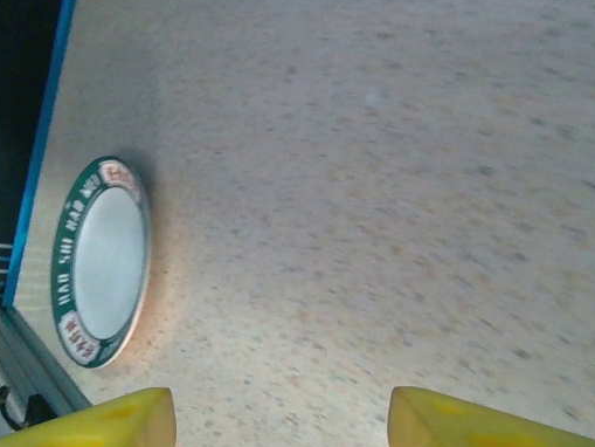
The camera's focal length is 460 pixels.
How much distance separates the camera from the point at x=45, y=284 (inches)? The point at x=45, y=284 lies at roughly 19.4in from the camera.
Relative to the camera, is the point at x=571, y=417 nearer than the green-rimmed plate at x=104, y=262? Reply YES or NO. YES
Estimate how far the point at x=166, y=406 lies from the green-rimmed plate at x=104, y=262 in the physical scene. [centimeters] The point at x=166, y=406 lies at a distance from the green-rimmed plate at x=104, y=262 of about 34.5cm.
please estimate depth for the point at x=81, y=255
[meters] The camera sees the point at x=81, y=255 at a depth of 0.423m.
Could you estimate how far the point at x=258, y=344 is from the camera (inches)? Along the camera's viewing axis, the point at x=258, y=344 is 10.5in out.
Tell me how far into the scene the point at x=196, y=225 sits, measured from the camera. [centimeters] From the viewpoint of this photo, the point at x=196, y=225 is 32.0cm away.
